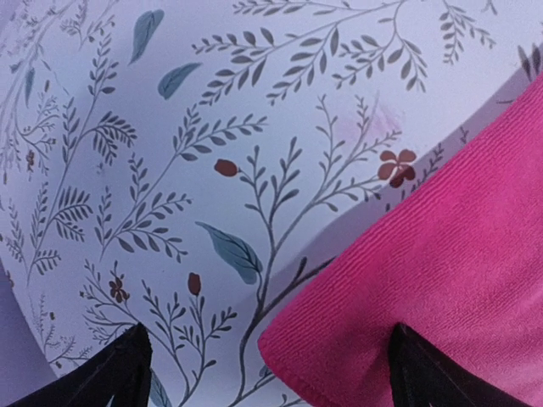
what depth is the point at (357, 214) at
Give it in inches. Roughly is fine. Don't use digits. Four inches.
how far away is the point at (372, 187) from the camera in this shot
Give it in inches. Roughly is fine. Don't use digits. Four inches.
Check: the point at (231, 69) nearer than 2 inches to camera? No.
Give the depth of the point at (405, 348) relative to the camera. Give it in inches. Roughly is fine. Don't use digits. Three inches.
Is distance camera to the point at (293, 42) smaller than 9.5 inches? Yes.
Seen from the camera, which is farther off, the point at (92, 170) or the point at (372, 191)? The point at (92, 170).
